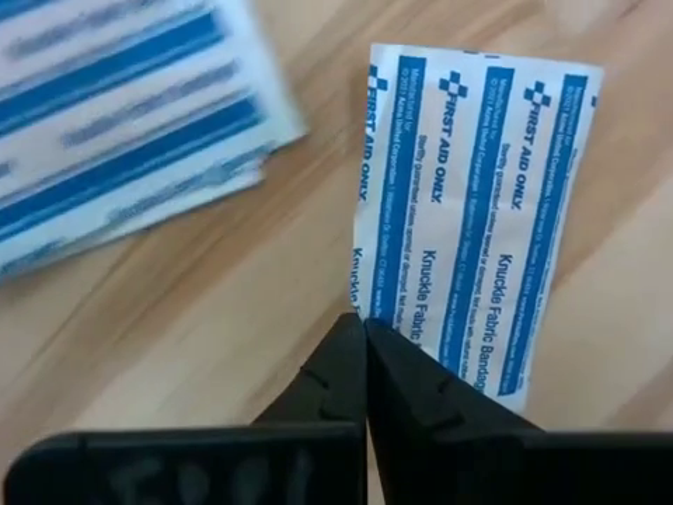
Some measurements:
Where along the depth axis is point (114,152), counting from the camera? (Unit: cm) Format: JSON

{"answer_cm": 9.4}

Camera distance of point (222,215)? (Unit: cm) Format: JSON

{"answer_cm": 10.2}

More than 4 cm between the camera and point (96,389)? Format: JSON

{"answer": true}

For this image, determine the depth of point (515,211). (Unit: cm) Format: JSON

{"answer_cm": 10.7}

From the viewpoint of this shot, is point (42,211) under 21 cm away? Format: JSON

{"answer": true}

